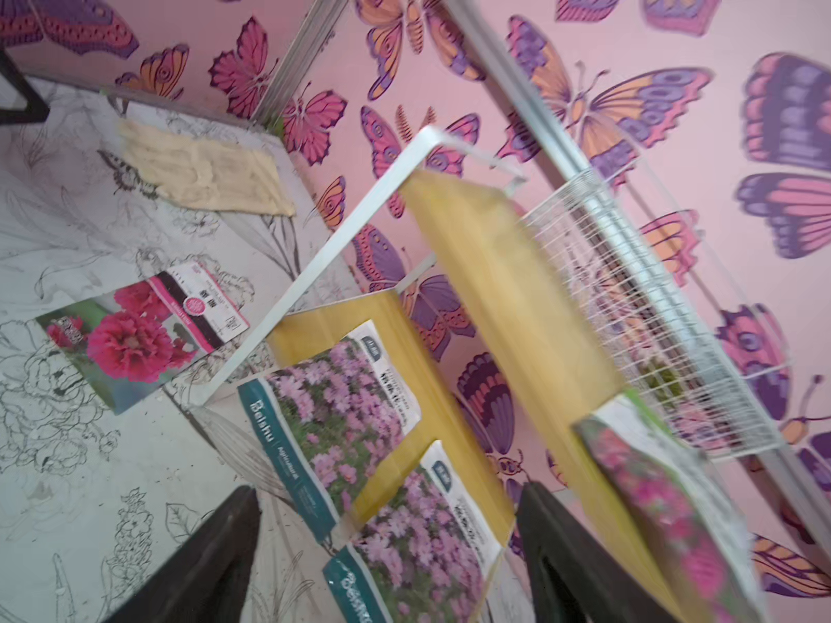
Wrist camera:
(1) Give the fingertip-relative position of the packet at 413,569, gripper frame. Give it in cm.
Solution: 1.7 to the right / 19.9 down / 9.3 forward
